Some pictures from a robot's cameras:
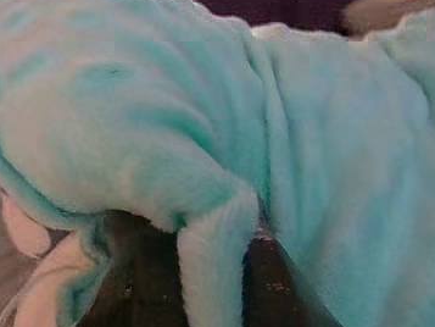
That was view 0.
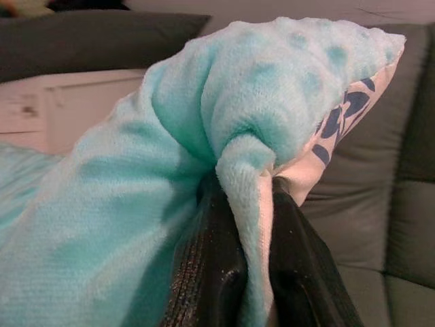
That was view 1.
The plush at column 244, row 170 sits 6.5 centimetres from the camera.
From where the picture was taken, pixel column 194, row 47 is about 10.7 centimetres away.
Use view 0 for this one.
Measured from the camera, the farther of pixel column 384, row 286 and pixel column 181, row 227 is pixel column 384, row 286.
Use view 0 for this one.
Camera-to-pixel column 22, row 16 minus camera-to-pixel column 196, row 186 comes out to 4.5 centimetres.
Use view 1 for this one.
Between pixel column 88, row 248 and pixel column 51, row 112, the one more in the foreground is pixel column 88, row 248.
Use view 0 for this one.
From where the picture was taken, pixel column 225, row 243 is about 6.7 centimetres away.
